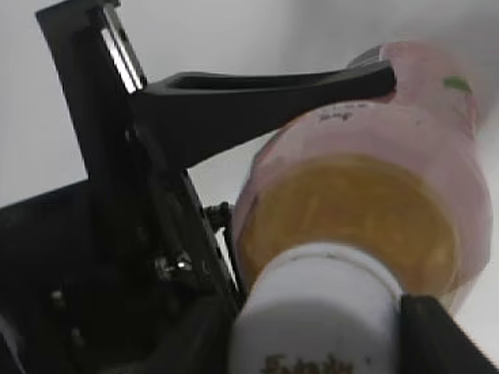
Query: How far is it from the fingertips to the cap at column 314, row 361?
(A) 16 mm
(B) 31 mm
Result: A
